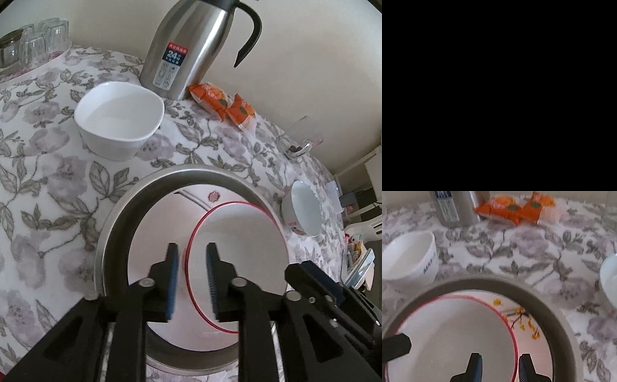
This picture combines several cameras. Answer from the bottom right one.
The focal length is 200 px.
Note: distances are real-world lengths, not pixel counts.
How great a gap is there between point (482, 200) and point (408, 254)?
0.606 ft

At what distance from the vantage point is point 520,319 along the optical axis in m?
0.20

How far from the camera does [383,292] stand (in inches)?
12.97

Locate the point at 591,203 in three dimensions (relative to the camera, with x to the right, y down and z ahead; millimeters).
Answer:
(228, -214, 419)

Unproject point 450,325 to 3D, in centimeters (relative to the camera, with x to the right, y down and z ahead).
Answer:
(-4.5, 3.5, 17.2)

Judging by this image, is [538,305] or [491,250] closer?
[538,305]

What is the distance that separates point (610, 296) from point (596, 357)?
8.7cm

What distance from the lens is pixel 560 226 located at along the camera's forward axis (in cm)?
36.1

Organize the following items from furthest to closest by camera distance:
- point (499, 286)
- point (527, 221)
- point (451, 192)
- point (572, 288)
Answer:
point (527, 221), point (451, 192), point (572, 288), point (499, 286)

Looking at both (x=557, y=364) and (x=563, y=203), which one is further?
(x=563, y=203)

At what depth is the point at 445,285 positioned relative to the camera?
0.23m

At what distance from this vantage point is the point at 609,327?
0.761ft

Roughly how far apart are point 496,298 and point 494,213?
0.739ft

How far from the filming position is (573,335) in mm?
173

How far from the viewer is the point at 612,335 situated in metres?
0.23

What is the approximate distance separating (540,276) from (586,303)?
0.08 metres

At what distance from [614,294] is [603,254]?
98mm

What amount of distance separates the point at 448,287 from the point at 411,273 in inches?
2.95

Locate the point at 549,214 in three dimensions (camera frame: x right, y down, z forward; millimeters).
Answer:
(94, -138, 347)

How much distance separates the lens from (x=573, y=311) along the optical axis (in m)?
0.26

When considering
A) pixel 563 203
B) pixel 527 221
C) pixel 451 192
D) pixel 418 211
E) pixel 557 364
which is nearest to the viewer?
pixel 557 364

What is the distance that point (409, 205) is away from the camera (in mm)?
549

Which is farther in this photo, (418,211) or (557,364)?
(418,211)
